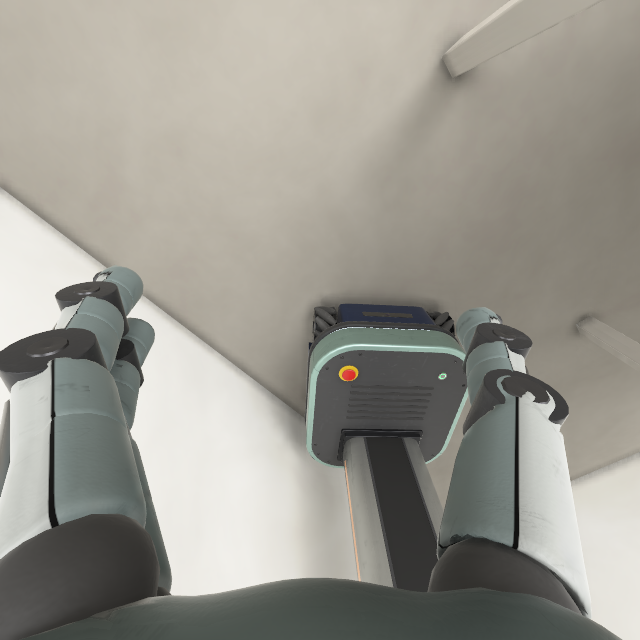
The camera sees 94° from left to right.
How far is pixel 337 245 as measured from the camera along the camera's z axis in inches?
32.25

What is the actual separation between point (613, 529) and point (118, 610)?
6.315 feet

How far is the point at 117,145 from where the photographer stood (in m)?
0.685

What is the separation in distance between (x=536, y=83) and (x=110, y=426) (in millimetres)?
967

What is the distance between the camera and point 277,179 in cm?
73.3

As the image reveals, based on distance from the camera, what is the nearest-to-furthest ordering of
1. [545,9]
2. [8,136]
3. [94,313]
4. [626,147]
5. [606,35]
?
[94,313], [545,9], [606,35], [8,136], [626,147]

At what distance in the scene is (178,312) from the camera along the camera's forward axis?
901 mm

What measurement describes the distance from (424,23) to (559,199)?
539mm

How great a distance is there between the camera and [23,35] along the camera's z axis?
1.932 ft

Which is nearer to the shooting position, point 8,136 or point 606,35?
point 606,35

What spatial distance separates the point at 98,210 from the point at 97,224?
0.038 metres

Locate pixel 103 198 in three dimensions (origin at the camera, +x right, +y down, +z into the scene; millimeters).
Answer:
(-542, -304, 739)

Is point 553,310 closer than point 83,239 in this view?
No

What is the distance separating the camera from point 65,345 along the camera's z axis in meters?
0.066

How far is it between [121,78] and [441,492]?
1.863m

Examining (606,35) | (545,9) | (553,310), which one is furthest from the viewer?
(553,310)

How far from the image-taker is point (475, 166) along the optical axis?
2.412 ft

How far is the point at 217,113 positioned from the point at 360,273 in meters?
0.518

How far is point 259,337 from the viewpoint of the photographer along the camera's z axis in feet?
3.138

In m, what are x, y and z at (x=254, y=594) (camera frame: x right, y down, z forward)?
(-0.007, 0.030, 0.032)

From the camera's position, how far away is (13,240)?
661mm

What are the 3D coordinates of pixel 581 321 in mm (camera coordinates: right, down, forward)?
(857, 5, 967)

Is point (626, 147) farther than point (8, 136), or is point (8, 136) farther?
point (626, 147)
